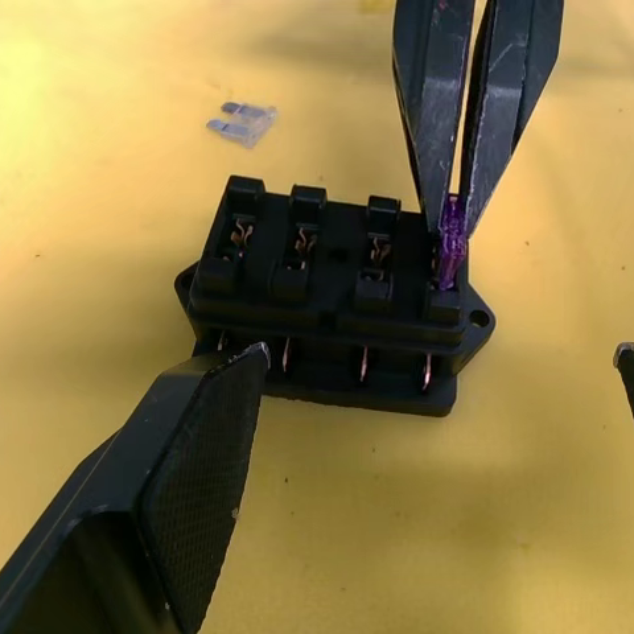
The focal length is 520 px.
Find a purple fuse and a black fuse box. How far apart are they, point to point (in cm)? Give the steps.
Purple fuse: pixel (452, 243), depth ≈ 11.3 cm
Black fuse box: pixel (338, 297), depth ≈ 11.6 cm
Difference in the image plane ≈ 2.7 cm
Depth difference = 11.6 - 11.3 = 0.3 cm
Straight-line distance = sqrt(difference in the image plane^2 + depth difference^2) = sqrt(2.7^2 + 0.3^2) = 2.7 cm
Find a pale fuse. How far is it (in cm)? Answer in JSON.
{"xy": [242, 122], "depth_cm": 18.0}
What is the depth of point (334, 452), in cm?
12.6
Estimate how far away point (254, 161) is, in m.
0.17
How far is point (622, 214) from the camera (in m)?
0.18
